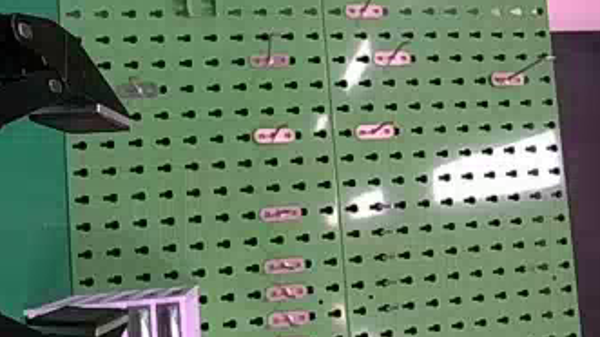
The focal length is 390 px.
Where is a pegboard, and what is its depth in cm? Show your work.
Location: (397, 198)
Opposite edges: (71, 215), (568, 215)
Span in pixels = 568 − 71 = 497 px
Physical span ≈ 98.8 cm
Depth = focal length × physical span / span in pixels = 390 × 98.8 / 497 = 77.5 cm
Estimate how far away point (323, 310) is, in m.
0.748
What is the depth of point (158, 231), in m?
0.718
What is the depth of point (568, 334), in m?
0.807
